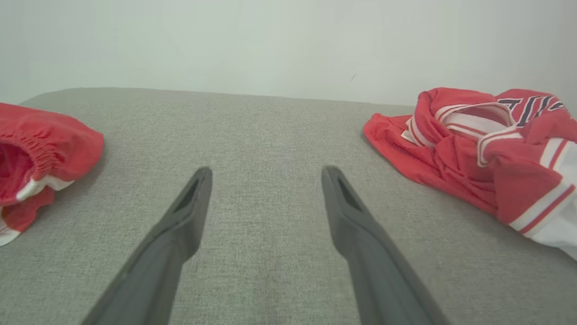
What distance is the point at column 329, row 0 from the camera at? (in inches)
about 22.5 in
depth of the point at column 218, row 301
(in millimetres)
about 174 mm
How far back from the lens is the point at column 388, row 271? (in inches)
about 2.7 in
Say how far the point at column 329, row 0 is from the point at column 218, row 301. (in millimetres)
about 594 mm
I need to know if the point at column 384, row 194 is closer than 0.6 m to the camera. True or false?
true
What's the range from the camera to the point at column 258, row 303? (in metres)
about 0.178 m
